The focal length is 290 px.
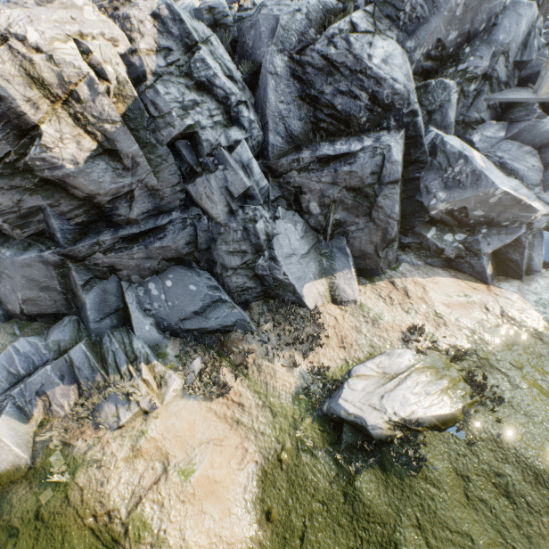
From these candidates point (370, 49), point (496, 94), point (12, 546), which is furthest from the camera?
point (496, 94)

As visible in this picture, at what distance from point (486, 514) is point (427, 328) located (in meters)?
4.59

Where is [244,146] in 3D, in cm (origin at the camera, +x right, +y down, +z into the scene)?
(-84, -354, 781)

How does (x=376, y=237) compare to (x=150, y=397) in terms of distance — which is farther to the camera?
(x=376, y=237)

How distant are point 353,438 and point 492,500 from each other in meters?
3.09

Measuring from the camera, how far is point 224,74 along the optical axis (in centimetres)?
782

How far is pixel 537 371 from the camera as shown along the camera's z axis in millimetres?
8818

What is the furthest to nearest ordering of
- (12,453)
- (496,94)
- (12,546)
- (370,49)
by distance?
(496,94) > (370,49) > (12,453) > (12,546)

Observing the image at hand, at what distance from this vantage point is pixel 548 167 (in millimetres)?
11165

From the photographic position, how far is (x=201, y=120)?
707 centimetres

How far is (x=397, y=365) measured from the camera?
27.1 ft

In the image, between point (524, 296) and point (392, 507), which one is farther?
point (524, 296)

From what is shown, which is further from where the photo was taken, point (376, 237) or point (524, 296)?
point (524, 296)

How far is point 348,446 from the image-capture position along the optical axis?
7036mm

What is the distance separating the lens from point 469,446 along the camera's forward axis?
22.8ft

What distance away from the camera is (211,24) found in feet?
27.1

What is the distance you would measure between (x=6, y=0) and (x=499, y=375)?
15.0 meters

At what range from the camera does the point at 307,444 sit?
273 inches

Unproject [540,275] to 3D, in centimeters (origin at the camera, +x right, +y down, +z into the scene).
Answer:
(1146, 4, 1247)

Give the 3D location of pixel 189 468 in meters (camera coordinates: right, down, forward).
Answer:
(-1.90, 4.29, 6.35)

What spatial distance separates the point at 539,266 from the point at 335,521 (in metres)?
13.7

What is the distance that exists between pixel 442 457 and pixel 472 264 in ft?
25.0

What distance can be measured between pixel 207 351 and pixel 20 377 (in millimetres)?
4878
